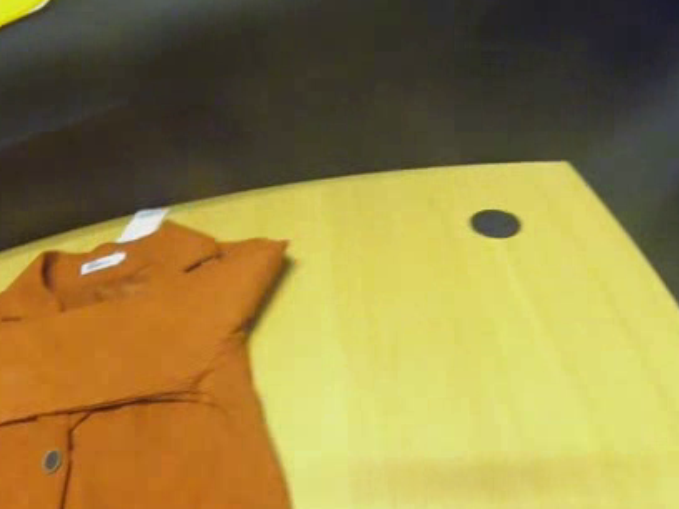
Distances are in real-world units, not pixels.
The Euclidean distance from the spot at <315, 238> to the spot at <371, 398> measures 24.6 centimetres.
From the viewpoint of this photo, the spot at <89, 108> is 52.6 centimetres away.
The picture puts the spot at <416, 290> at a depth of 48.9 centimetres.
The estimated depth of the spot at <371, 398> from the camera is 38.7 centimetres.
In camera coordinates, the spot at <315, 238> has a depth of 58.2 centimetres.
Between the spot at <473, 127> and the spot at <361, 50>, the one lying at greater depth is the spot at <473, 127>.
Along the camera's viewing axis, the spot at <631, 200> is 68.6 centimetres out.
